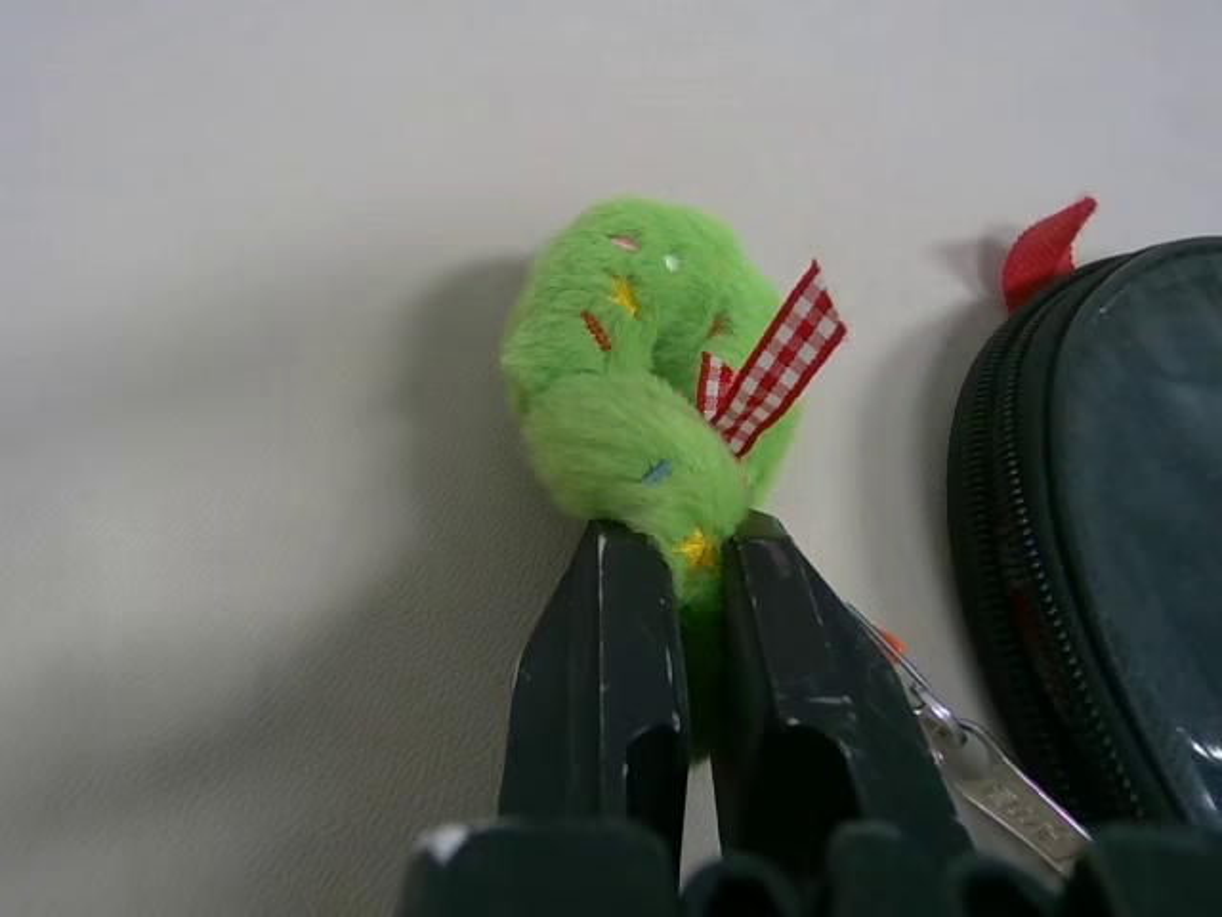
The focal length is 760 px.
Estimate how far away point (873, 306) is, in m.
0.160
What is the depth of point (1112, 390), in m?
0.136
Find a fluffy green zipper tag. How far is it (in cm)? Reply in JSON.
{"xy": [623, 384], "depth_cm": 9.6}
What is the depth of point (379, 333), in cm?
12.6
